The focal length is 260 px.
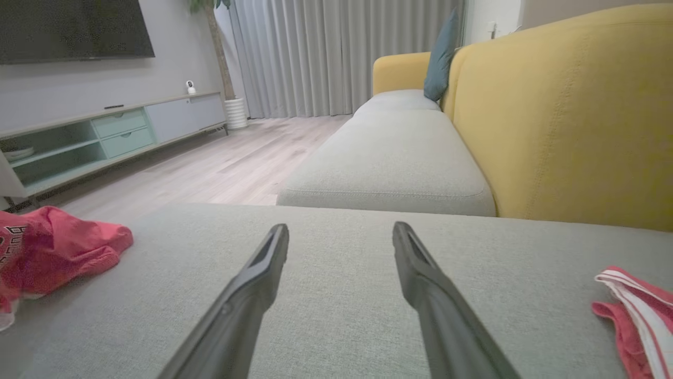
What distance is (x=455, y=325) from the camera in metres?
0.063

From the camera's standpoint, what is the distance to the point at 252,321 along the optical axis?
0.072m

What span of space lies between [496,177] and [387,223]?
38.4 centimetres

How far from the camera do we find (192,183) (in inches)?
69.57

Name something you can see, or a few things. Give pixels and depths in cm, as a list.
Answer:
- low cabinet (104, 137): 184.3 cm
- yellow backrest (568, 116): 41.8 cm
- teal pillow (439, 58): 157.8 cm

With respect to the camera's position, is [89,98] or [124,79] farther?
[124,79]

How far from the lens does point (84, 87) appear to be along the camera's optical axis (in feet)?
6.410

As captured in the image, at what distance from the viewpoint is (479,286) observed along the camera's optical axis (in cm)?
28.2

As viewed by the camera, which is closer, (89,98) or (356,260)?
(356,260)

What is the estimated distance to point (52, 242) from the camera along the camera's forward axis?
352 millimetres

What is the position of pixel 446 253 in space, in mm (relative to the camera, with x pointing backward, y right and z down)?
(-335, 142, 56)

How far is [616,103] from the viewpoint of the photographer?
0.381 meters

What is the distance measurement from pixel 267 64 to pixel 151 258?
13.181 ft

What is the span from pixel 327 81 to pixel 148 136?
2.370 meters

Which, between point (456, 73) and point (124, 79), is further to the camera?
point (124, 79)

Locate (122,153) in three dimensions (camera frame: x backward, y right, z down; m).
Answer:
(-1.978, -1.676, -0.447)

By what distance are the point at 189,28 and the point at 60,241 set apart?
3.499 m

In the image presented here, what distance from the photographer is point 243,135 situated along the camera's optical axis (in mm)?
3072
